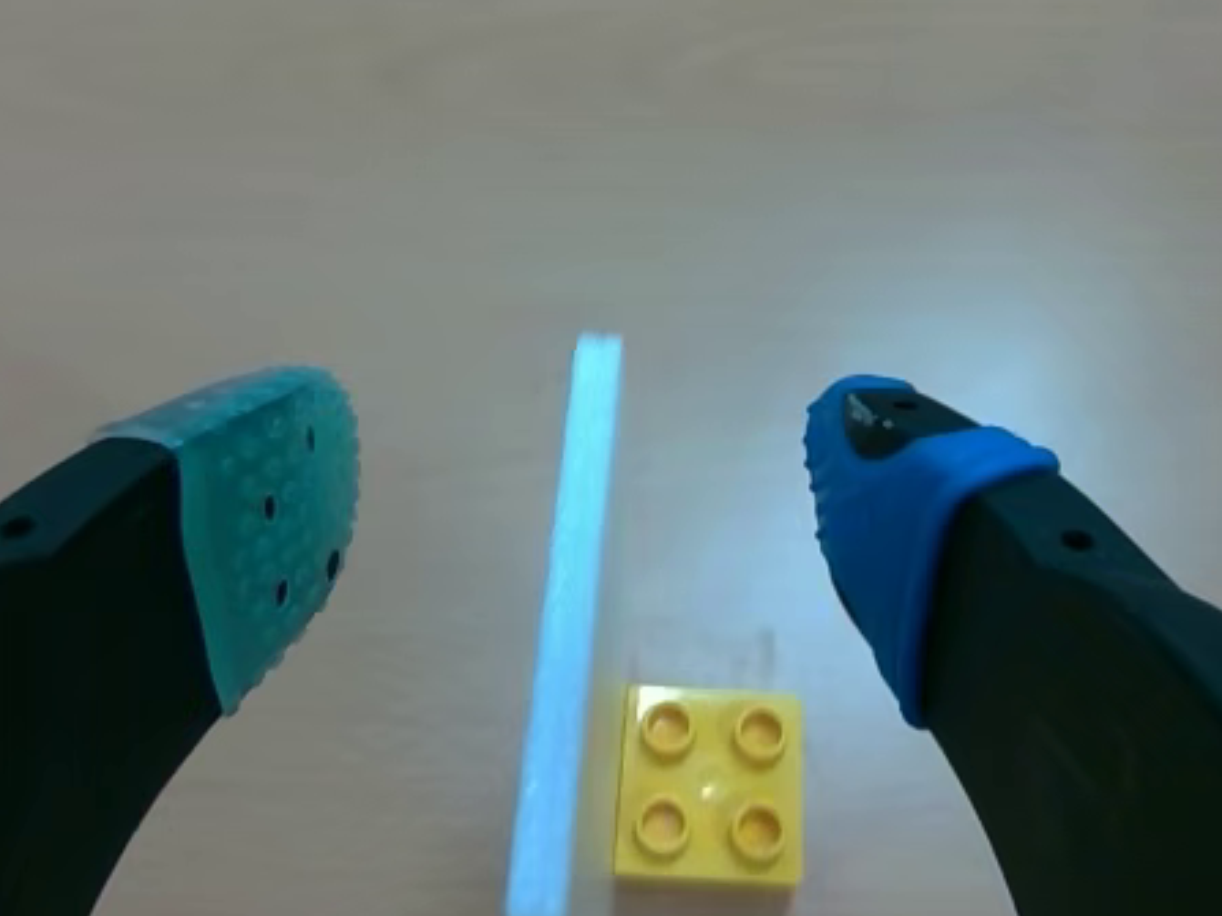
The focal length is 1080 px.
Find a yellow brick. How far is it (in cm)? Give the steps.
Location: (714, 786)
Edges: (706, 885), (714, 691)
Span in the image = √((714 − 706)² + (885 − 691)²) = 194 px
Physical span ≈ 3.1 cm
Distance = focal length × physical span / span in the image = 1080 × 3.1 / 194 = 17.3 cm
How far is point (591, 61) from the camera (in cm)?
31.0
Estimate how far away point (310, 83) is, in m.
0.308
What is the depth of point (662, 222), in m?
0.279
